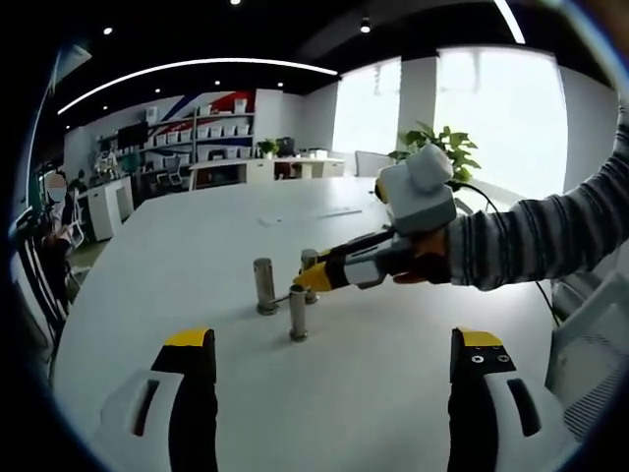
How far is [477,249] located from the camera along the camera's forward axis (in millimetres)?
151

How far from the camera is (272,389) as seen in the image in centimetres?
13.9

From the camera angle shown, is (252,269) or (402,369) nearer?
(402,369)

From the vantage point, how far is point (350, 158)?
397.6 cm

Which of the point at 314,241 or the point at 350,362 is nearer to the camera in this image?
the point at 350,362

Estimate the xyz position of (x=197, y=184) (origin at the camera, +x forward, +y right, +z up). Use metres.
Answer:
(3.928, -2.956, 1.277)

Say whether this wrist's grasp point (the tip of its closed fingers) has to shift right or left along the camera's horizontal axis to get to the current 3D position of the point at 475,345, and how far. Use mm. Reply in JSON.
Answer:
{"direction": "right", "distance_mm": 67}

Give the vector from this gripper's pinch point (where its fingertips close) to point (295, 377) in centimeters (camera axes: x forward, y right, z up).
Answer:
(3.8, -3.2, -6.1)

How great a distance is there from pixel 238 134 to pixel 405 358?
5.344 metres

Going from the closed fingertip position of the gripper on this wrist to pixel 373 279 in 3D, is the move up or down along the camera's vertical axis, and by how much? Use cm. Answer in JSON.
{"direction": "up", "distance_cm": 2.3}

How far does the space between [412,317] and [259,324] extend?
0.591ft

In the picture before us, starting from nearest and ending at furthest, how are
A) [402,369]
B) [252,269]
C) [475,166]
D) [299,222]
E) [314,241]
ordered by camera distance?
[402,369], [252,269], [314,241], [299,222], [475,166]

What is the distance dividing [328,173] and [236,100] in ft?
10.773

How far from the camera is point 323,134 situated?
454.7cm

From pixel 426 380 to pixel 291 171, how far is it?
4147mm

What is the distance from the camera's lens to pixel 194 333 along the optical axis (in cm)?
8.3

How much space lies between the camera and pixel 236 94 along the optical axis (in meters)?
4.035

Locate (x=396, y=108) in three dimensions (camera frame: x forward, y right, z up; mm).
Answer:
(2775, 1123, 2154)

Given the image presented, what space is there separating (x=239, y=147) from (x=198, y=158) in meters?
1.058

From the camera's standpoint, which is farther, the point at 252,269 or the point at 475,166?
the point at 475,166

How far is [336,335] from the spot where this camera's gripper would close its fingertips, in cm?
9.7

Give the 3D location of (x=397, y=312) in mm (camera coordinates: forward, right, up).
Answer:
(239, 87, -89)

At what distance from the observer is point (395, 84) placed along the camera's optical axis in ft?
8.623

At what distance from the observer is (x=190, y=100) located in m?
3.470

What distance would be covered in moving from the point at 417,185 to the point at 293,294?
0.139 metres

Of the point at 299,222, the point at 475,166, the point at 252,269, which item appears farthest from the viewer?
the point at 475,166

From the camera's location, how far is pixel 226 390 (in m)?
0.128
